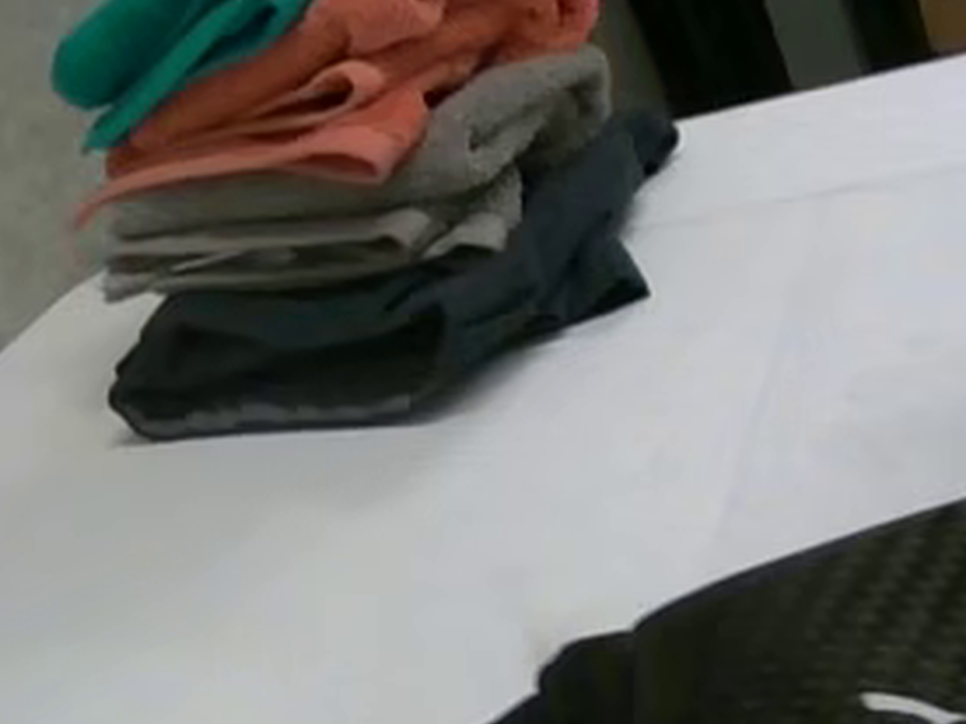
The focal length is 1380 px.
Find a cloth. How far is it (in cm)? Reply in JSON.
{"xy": [351, 355], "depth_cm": 56.8}
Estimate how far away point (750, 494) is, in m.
0.428
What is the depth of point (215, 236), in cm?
60.8
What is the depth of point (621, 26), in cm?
194.7
